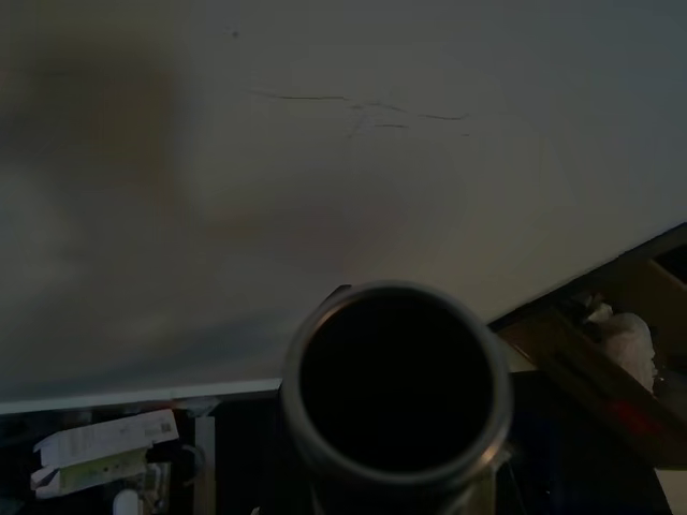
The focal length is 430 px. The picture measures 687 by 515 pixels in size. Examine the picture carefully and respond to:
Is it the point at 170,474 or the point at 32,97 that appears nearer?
the point at 32,97

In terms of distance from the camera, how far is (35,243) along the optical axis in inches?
6.99

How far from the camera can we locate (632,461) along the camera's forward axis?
0.832 metres

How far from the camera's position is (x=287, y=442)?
0.071 m

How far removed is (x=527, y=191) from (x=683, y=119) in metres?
0.066

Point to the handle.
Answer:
[395,392]

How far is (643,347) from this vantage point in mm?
813

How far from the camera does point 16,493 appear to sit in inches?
19.70

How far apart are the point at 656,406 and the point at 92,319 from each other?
88.4 cm

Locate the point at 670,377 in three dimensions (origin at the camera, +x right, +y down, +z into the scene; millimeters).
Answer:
(675, 245, 870)

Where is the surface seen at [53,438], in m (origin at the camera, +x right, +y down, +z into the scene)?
(-0.368, 0.229, 0.537)

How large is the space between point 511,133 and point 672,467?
96.9 centimetres

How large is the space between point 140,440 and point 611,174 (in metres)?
0.614

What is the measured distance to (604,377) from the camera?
77.6 centimetres

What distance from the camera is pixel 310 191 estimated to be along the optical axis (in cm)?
17.6

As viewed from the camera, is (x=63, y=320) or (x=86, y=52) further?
(x=63, y=320)

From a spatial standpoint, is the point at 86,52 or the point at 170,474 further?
the point at 170,474

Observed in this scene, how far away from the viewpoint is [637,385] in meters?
0.742
